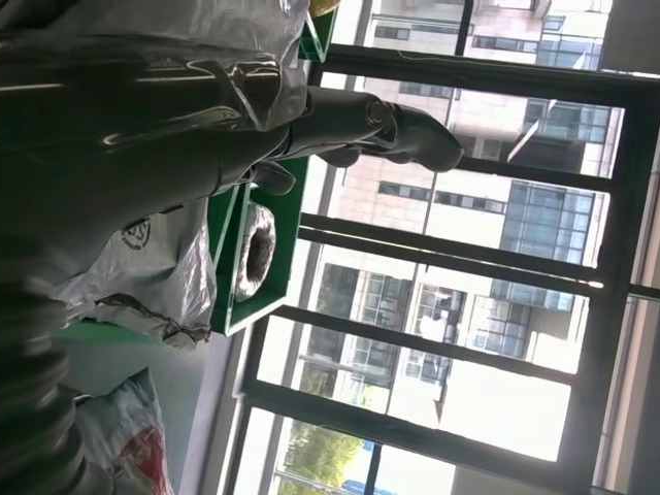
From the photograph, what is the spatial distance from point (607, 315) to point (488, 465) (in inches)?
41.09

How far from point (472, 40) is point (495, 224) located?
118.6cm

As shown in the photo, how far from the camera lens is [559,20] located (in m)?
2.669

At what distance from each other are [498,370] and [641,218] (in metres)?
1.104

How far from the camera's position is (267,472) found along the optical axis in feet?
9.720

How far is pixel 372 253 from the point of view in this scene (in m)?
2.832

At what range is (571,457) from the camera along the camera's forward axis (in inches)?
91.61

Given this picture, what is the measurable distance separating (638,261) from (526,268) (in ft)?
1.788

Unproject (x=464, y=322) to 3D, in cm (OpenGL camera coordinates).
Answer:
(78.9, -44.0, -263.3)

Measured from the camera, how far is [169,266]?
34.7 cm

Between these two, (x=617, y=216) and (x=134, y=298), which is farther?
(x=617, y=216)

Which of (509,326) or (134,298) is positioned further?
(509,326)

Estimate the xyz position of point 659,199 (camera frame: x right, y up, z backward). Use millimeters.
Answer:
(1731, 252, -2359)

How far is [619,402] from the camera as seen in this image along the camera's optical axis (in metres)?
2.265

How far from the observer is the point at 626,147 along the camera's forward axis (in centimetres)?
242.6

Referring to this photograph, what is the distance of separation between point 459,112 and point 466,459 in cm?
203.3

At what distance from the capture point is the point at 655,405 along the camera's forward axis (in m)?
2.197

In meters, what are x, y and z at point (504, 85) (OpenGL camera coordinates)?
(1.037, 0.965, -2.671)

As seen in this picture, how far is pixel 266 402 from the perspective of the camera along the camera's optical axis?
9.479 ft

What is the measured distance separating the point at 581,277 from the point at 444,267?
0.725 meters

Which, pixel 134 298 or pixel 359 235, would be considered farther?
pixel 359 235
